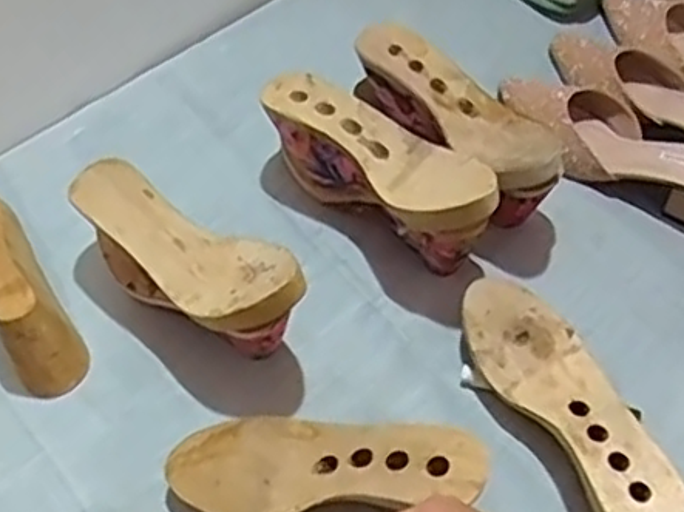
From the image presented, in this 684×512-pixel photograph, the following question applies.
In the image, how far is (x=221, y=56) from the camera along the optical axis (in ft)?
3.17

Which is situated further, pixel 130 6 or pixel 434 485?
pixel 130 6

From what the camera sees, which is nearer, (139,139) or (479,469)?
(479,469)

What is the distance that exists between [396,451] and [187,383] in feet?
0.69

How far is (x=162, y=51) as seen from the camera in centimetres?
101.6

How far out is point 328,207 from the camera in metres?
0.86

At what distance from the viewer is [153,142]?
92.5 centimetres

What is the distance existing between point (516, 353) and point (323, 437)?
0.17 metres

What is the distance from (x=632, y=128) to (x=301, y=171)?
13.43 inches

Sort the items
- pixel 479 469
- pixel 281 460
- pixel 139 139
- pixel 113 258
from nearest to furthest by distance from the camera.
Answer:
pixel 479 469 → pixel 281 460 → pixel 113 258 → pixel 139 139

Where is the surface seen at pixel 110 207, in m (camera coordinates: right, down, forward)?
(-0.193, -0.041, 0.742)

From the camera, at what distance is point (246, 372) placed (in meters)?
0.77

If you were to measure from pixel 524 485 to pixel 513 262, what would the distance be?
215mm

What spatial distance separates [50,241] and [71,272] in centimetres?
5.0

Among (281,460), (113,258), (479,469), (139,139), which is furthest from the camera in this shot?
(139,139)

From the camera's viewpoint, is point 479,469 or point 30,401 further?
point 30,401

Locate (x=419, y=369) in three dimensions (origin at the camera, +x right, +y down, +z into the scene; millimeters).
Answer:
(68, 99, 769)

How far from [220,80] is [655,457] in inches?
23.52

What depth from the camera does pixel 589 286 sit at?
82.7cm

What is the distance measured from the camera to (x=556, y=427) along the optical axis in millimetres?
671

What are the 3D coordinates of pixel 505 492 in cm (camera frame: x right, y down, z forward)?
(13.4, 19.3, 71.7)

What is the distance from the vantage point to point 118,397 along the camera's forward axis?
0.76 m

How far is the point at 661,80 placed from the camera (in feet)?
3.10
